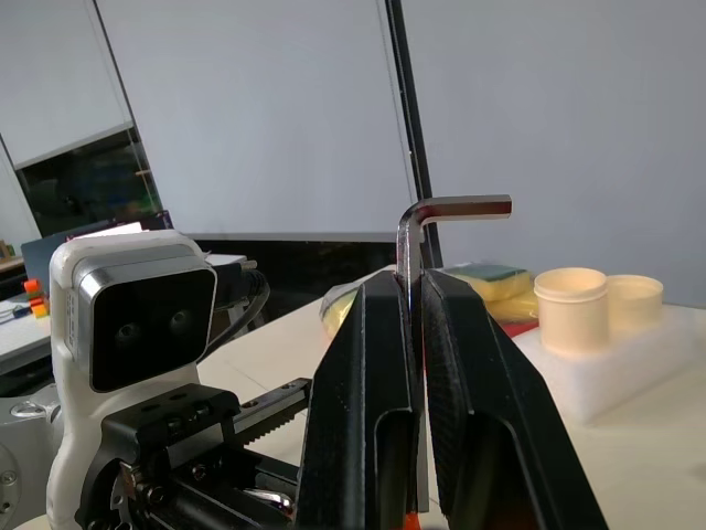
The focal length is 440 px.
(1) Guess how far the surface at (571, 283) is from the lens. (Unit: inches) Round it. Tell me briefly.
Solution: The camera is 15 in from the surface at (571, 283).
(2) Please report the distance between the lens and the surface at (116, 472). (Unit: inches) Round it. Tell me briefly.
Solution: About 5 in from the camera.
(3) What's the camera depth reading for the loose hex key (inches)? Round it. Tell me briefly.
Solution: The loose hex key sits about 4 in away.
